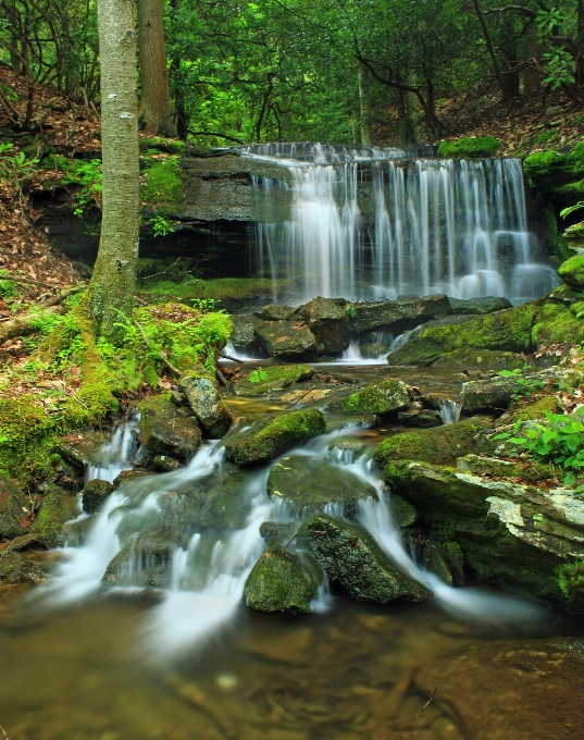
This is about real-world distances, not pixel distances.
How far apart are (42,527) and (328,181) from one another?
1021 cm

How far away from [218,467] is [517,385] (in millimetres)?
2864

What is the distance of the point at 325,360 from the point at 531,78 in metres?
13.0

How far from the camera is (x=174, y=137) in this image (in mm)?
13398

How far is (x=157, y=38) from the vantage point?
1273cm

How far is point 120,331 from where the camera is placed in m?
6.36

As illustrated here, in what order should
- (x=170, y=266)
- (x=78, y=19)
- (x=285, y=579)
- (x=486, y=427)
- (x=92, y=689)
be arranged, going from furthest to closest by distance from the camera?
(x=78, y=19) → (x=170, y=266) → (x=486, y=427) → (x=285, y=579) → (x=92, y=689)

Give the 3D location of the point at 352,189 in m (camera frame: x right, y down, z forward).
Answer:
(1.39, -4.10, 12.66)

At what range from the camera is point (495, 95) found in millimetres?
19047

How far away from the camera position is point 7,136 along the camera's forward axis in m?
10.5

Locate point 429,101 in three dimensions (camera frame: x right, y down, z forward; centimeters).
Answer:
(430, -842, 1744)

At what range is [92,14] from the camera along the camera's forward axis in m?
14.7

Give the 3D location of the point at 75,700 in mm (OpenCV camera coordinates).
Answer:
(-1165, 1777, 2990)

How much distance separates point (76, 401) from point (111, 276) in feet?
5.08

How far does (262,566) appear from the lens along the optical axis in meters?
3.86

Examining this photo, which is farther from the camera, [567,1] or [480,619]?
[567,1]

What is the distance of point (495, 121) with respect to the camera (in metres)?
17.0

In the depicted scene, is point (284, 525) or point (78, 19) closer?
point (284, 525)

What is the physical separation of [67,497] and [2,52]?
58.7 feet

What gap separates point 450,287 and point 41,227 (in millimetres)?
8638

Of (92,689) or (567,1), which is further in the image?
(567,1)

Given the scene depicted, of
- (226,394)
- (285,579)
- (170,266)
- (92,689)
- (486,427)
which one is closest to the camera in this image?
(92,689)

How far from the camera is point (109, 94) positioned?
603 centimetres
